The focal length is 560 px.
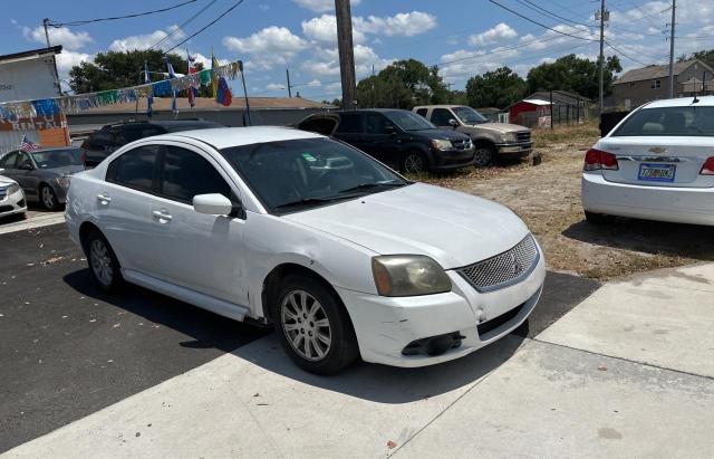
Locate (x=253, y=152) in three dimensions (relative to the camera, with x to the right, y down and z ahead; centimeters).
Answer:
(-81, -60, 438)

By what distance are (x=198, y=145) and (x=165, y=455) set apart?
241 cm

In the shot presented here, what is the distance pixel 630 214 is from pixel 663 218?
1.11ft

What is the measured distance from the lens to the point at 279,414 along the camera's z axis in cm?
324

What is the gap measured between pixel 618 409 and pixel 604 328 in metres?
1.13

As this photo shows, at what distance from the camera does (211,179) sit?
14.0ft

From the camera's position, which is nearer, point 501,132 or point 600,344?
point 600,344

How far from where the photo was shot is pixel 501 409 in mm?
3129

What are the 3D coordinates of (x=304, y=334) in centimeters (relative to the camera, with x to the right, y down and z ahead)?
(-34, 68, 361)

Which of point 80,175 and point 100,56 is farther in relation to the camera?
point 100,56

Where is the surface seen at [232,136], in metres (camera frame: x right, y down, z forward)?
(-1.04, -0.77, 4.66)

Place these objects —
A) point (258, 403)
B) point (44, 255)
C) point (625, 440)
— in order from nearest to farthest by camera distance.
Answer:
point (625, 440) < point (258, 403) < point (44, 255)

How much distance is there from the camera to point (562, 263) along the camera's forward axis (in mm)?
5754

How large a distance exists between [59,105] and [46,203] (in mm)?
9413

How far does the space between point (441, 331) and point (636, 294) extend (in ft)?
8.00

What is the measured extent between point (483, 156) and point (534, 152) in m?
3.66

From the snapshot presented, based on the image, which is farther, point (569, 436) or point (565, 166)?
point (565, 166)

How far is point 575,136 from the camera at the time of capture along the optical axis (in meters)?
23.0

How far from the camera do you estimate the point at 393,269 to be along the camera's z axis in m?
3.18

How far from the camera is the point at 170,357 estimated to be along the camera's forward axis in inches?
161

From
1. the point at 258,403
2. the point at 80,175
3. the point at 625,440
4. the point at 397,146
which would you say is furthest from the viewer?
the point at 397,146

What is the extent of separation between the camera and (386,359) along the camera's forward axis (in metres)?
3.27

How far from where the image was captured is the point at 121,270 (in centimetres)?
525
